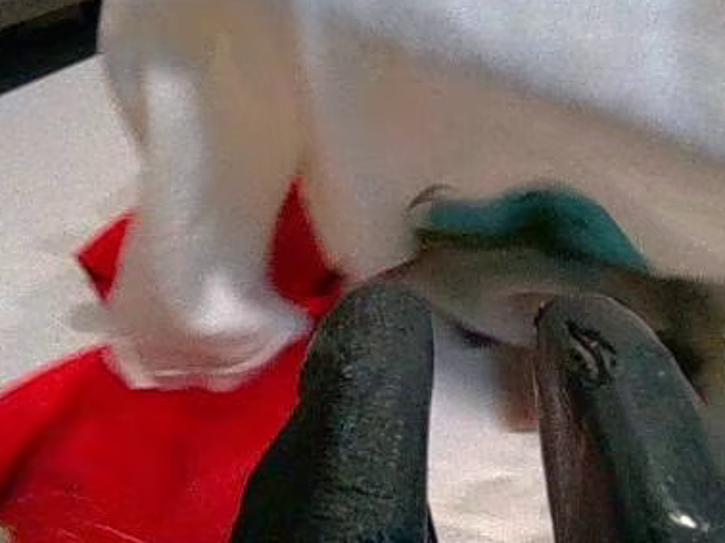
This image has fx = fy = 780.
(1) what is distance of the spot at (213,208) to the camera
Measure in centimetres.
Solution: 24.0
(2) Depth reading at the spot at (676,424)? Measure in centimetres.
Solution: 6.6
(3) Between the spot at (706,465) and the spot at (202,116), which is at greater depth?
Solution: spot at (202,116)
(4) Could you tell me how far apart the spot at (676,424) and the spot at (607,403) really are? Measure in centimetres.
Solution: 0.6
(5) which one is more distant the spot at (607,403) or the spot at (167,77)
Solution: spot at (167,77)
